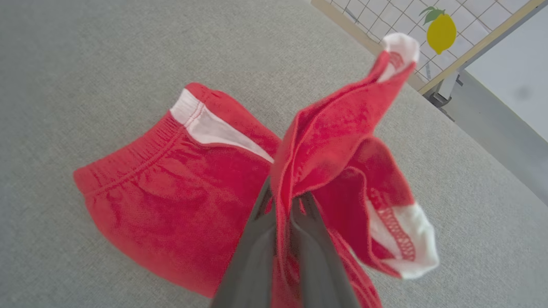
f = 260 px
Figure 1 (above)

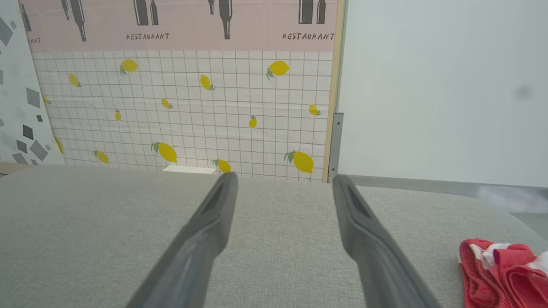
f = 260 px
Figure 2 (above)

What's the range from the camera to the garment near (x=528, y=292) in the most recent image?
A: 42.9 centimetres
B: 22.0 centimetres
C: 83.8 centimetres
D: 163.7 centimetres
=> B: 22.0 centimetres
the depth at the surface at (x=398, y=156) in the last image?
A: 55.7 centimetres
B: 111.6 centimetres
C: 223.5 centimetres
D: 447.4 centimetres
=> B: 111.6 centimetres
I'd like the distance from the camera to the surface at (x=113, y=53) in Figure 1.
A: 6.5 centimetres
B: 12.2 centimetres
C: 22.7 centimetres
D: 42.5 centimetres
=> C: 22.7 centimetres
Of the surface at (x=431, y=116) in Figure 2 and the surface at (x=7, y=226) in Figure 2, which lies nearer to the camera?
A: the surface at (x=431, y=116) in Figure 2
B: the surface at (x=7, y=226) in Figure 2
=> B: the surface at (x=7, y=226) in Figure 2
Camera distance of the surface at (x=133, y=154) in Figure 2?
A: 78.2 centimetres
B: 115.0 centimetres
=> B: 115.0 centimetres
